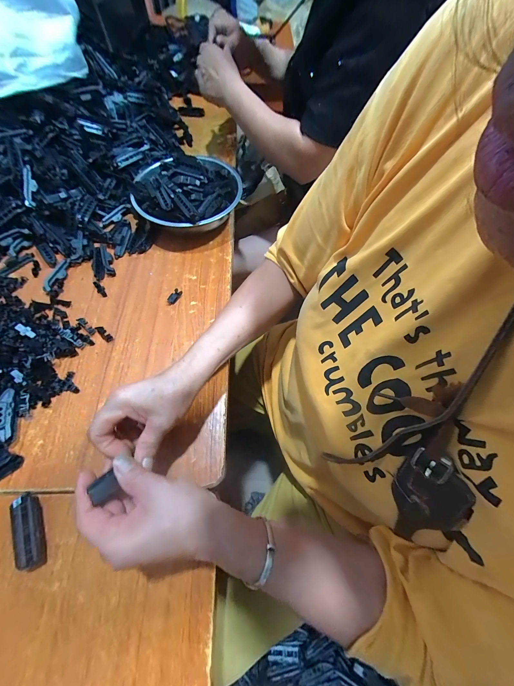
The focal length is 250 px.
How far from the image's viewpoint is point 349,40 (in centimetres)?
37.6

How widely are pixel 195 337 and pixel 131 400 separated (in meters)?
0.162

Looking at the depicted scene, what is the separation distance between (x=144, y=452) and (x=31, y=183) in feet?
1.691

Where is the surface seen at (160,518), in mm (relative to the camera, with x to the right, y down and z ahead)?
(-80, 145, 208)

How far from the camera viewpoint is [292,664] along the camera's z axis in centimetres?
48.0

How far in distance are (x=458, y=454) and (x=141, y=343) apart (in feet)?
1.294

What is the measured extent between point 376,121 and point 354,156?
0.082 feet

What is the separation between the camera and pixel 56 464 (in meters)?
0.319

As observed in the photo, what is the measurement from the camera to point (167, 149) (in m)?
0.604

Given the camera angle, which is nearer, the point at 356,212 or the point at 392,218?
the point at 392,218

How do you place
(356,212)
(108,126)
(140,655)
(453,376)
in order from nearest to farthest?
(453,376)
(356,212)
(140,655)
(108,126)

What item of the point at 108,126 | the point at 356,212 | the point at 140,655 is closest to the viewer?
the point at 356,212

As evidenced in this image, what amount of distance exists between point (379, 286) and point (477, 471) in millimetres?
139

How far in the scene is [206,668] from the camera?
0.810 feet

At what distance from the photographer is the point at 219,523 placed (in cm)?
22.3

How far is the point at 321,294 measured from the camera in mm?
256

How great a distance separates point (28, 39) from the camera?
17.58 inches

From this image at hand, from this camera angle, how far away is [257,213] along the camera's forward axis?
71.3cm

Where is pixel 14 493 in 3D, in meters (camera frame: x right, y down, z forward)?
(-0.294, 0.182, 0.304)

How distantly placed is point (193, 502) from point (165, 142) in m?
0.750

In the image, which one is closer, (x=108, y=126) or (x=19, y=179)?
(x=19, y=179)

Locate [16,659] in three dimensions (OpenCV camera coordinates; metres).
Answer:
(-0.234, 0.308, 0.245)
